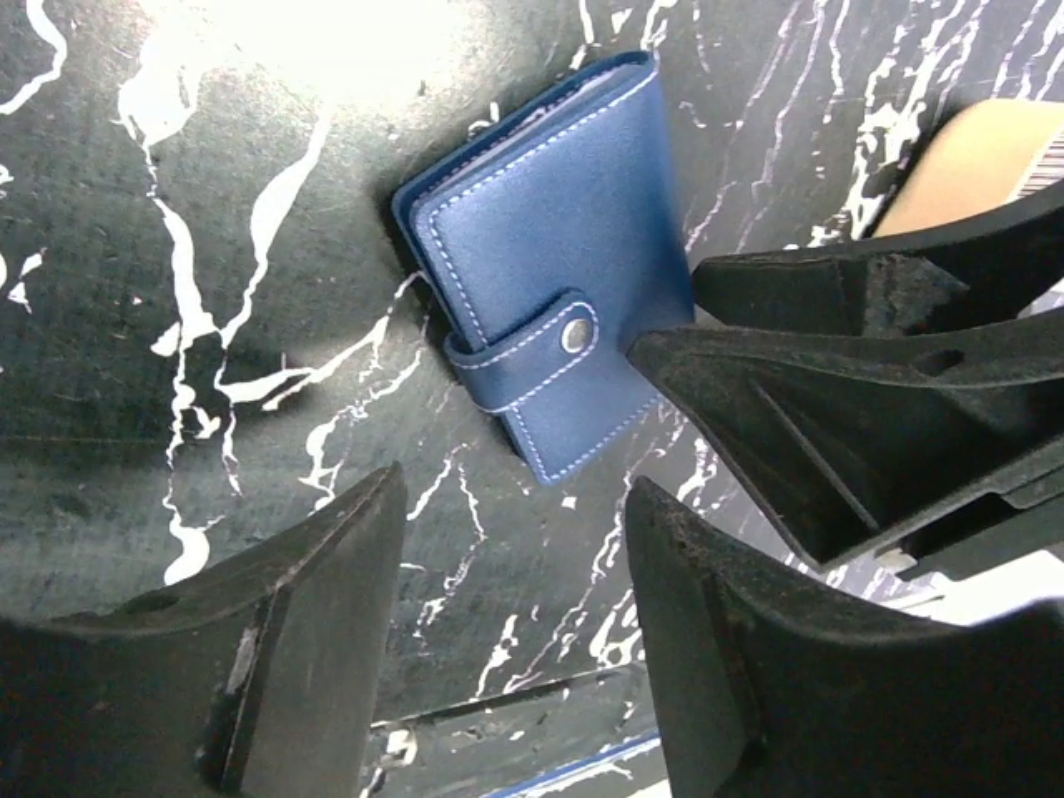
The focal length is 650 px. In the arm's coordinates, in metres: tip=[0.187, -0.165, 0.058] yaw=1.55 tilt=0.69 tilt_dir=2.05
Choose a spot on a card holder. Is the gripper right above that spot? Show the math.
Card holder: pixel (541, 231)
Going straight down, the gripper lands at: (417, 399)
Gap right in the image ~ 0.028 m
Gap up in the image ~ 0.047 m
Image right, in the arm's axes = (cos(yaw), sin(yaw)) = (cos(1.55), sin(1.55)) = (0.021, 1.000)
Image up, in the arm's axes = (-sin(yaw), cos(yaw)) = (-1.000, 0.021)
Move = gap right * image right + gap up * image up = 0.028 * (0.021, 1.000) + 0.047 * (-1.000, 0.021) = (-0.046, 0.029) m
Goal = tip + move = (0.187, -0.165) + (-0.046, 0.029) = (0.141, -0.136) m
Distance to move = sqrt((-0.046)**2 + 0.029**2) = 0.054 m
Lined up (within 0.02 m)? 0.054 >= 0.02, so no
